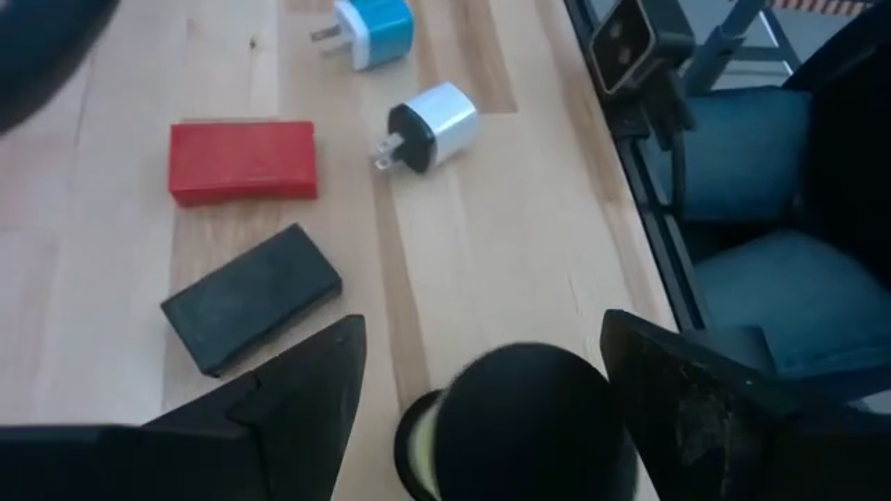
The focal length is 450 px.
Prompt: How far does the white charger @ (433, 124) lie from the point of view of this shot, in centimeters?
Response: I'd estimate 20.9 centimeters.

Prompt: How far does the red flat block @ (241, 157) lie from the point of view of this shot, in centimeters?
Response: I'd estimate 20.0 centimeters.

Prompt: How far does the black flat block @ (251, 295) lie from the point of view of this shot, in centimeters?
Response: I'd estimate 17.9 centimeters.

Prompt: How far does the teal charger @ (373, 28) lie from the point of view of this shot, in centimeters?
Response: I'd estimate 22.9 centimeters.

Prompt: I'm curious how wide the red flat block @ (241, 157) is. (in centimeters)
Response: I'd put it at 3.6 centimeters.

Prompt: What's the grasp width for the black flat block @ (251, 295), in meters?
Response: About 0.034 meters, judging by the image.

